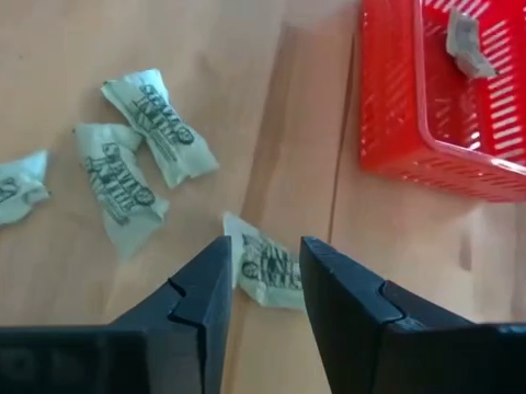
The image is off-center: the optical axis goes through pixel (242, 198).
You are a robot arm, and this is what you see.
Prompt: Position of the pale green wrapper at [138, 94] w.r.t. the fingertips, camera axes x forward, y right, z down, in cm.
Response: (4.1, -5.3, -6.1)

